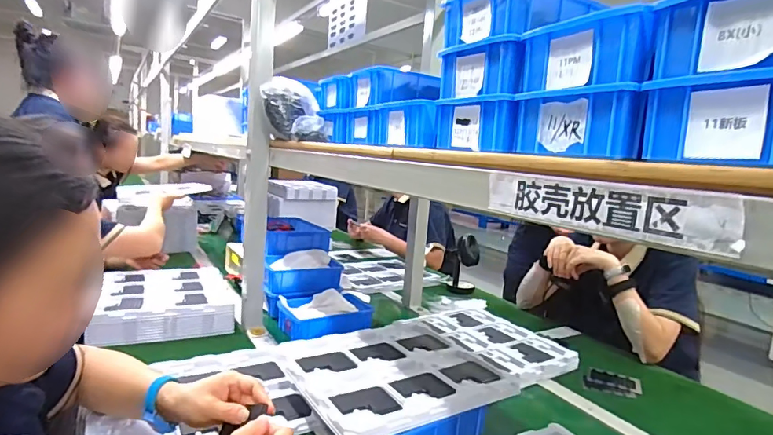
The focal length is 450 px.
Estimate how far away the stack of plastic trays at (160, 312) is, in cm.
103.3
